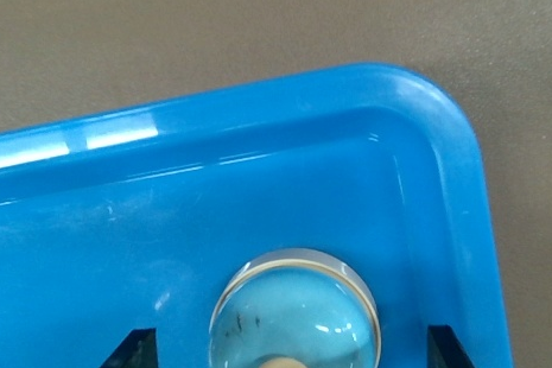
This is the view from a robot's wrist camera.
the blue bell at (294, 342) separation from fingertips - 15 millimetres
